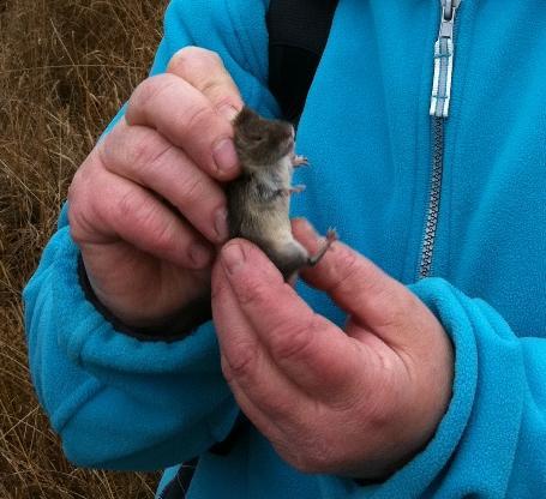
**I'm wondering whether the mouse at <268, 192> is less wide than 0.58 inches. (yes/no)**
No

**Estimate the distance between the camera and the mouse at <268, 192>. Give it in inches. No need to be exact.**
~19 inches

